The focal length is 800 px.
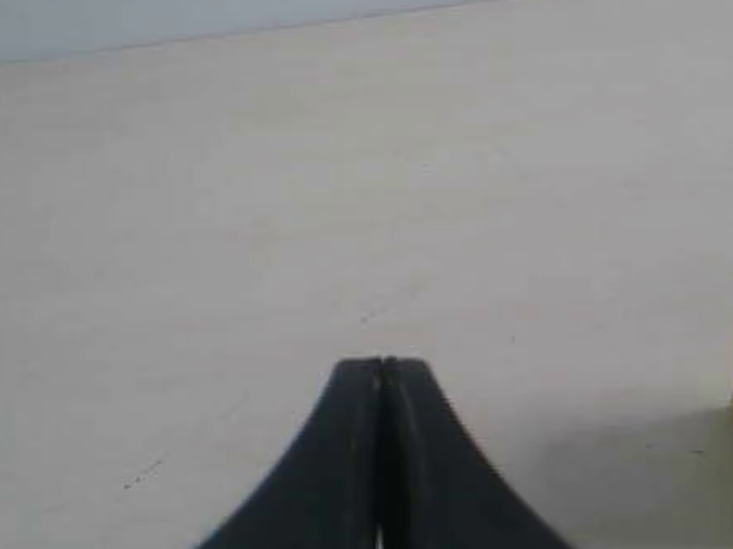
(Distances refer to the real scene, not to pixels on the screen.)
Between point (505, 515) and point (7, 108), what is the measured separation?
620mm

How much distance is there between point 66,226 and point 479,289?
250 millimetres

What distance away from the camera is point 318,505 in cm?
8.0

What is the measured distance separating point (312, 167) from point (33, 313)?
17.1 cm

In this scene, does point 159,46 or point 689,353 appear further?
point 159,46

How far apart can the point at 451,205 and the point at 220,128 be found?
18.8cm

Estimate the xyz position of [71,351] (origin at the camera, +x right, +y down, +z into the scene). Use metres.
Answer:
(-0.140, 0.036, 0.394)

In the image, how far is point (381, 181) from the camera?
1.507 feet

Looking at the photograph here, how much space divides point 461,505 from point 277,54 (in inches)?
22.45

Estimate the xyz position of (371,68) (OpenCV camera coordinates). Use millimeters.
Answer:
(3, -149, 570)

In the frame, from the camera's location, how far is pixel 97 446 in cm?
34.6

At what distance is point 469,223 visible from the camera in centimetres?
41.7

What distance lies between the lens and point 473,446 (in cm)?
9.3

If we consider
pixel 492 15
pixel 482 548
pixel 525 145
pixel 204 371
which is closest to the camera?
pixel 482 548

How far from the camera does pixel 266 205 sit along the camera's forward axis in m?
0.459

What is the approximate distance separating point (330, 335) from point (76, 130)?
0.981ft

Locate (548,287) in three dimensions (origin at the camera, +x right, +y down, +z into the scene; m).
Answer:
(0.084, 0.006, 0.372)

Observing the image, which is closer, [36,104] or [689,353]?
[689,353]

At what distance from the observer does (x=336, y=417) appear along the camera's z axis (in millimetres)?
98

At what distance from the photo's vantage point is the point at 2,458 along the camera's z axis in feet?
1.152

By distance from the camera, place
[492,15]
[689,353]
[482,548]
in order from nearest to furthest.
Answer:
[482,548]
[689,353]
[492,15]

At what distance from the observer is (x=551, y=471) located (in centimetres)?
30.0

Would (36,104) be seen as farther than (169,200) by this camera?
Yes
